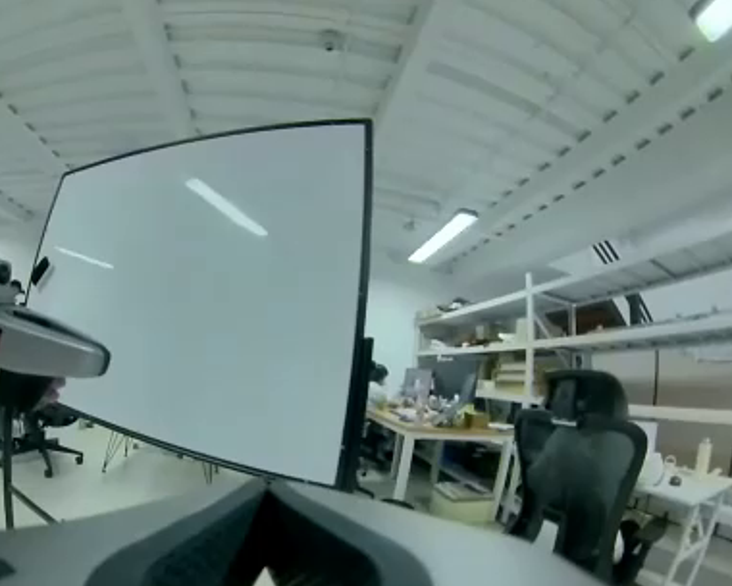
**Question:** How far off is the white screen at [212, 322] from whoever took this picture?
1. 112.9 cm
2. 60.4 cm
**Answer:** 2. 60.4 cm

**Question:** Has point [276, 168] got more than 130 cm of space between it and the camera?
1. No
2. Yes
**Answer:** 1. No

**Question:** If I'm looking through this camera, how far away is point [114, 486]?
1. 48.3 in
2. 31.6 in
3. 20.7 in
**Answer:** 1. 48.3 in

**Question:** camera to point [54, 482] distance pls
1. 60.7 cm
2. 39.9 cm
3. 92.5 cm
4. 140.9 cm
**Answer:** 3. 92.5 cm

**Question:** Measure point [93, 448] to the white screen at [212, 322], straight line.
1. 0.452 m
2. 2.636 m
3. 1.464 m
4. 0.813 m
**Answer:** 2. 2.636 m

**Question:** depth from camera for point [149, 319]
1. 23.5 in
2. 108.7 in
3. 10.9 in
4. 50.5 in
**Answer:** 1. 23.5 in

